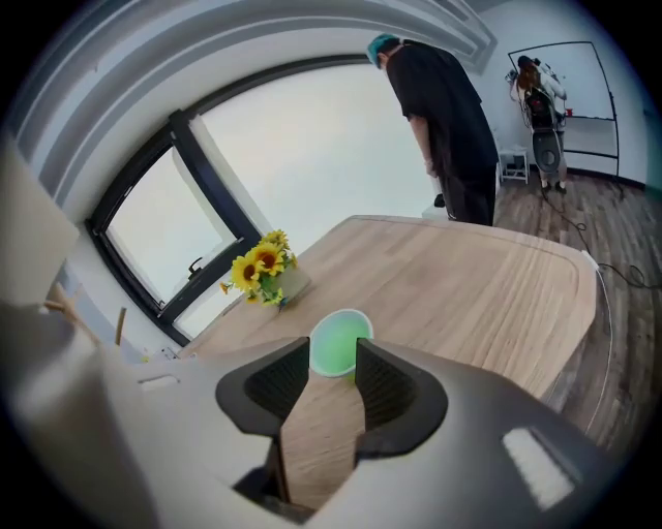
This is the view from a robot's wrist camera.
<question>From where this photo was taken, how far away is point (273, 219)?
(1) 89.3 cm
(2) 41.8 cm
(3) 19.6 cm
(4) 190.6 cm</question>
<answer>1</answer>
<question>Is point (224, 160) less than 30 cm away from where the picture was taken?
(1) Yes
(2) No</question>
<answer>2</answer>
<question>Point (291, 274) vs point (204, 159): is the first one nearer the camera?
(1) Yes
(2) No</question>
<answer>1</answer>
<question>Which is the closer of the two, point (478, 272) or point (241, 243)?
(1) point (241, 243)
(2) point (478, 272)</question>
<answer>2</answer>
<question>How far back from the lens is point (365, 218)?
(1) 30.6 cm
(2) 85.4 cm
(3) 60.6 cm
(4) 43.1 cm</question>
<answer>3</answer>
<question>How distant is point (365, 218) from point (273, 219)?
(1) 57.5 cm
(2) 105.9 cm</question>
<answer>1</answer>
